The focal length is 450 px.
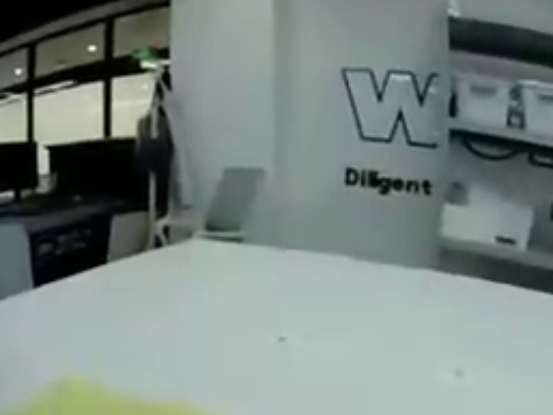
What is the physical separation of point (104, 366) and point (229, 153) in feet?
7.545

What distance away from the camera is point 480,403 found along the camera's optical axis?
41.9cm

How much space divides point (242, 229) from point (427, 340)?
171.1 centimetres

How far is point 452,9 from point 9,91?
4207 millimetres

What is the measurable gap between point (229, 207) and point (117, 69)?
212.7 centimetres

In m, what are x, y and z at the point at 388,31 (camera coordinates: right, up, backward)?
(0.706, 1.126, -2.635)

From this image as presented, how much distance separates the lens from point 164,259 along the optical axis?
0.997m

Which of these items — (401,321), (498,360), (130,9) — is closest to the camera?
(498,360)

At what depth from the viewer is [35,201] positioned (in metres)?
2.567

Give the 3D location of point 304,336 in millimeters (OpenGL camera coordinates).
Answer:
(38, -167, -577)

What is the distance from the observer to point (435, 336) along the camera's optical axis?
611mm

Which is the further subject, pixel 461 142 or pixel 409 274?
pixel 461 142

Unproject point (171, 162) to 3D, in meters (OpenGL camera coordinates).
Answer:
(-0.615, 0.285, -2.684)

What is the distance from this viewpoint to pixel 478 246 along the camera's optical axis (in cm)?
195.5

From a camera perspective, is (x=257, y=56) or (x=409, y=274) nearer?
(x=409, y=274)

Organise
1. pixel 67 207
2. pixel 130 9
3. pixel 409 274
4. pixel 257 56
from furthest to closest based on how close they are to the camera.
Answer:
pixel 130 9 → pixel 257 56 → pixel 67 207 → pixel 409 274

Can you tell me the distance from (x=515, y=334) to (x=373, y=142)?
7.064 ft

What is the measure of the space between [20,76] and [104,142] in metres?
1.637

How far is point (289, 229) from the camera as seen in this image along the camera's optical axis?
9.502 ft

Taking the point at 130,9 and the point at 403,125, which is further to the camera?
the point at 130,9

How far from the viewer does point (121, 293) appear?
0.722 metres

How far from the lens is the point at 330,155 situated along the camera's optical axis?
9.199 feet

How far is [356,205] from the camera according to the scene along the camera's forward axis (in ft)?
9.072
